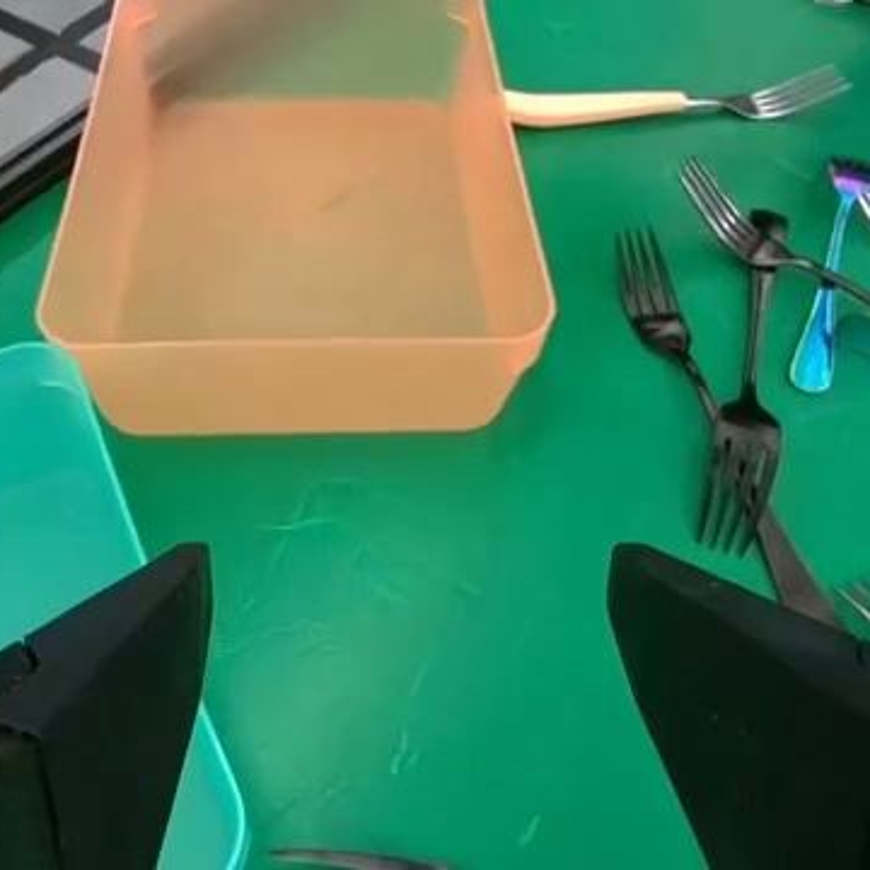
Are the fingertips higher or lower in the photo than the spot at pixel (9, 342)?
Lower

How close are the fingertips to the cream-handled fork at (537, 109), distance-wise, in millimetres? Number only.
402

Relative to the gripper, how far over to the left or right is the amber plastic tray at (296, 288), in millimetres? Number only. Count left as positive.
32

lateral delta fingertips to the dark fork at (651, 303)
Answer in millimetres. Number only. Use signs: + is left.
-135

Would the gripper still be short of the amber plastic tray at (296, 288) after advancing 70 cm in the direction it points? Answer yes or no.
No

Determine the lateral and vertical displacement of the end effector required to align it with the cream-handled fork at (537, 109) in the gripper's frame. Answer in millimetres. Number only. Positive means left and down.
(-101, -82)

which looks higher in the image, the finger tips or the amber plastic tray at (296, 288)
The amber plastic tray at (296, 288)

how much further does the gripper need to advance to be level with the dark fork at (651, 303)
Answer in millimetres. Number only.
269

